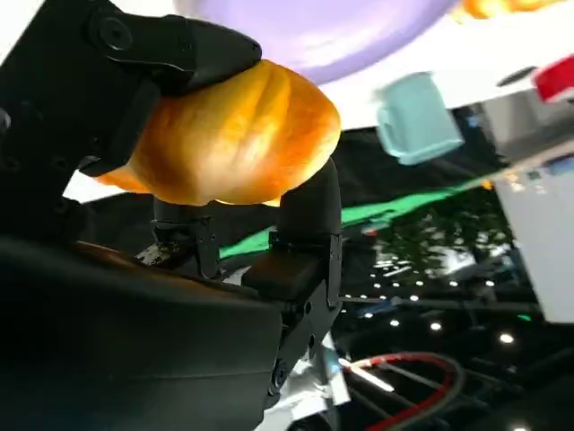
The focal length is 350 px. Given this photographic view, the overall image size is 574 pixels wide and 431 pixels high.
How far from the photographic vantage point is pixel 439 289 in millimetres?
4633

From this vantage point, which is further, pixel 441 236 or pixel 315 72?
pixel 441 236

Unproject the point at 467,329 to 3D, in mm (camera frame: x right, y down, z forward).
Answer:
(2299, 1416, 4449)

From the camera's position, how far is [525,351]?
156.89 inches

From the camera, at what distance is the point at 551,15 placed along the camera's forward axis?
1.252 feet

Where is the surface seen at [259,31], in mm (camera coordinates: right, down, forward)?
(-19, -131, 244)

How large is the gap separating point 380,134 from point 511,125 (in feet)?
6.389

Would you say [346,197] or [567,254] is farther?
[567,254]

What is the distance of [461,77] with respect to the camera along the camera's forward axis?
48.1cm

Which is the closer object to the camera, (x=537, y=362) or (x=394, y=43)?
(x=394, y=43)

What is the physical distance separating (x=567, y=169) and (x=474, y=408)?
219.7 cm

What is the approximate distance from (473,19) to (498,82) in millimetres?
342

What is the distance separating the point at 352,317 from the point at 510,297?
196.4 cm

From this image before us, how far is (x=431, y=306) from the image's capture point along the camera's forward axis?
4.666 meters

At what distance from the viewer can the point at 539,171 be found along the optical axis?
7.186 feet

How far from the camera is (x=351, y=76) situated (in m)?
0.310

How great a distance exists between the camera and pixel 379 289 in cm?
481.6
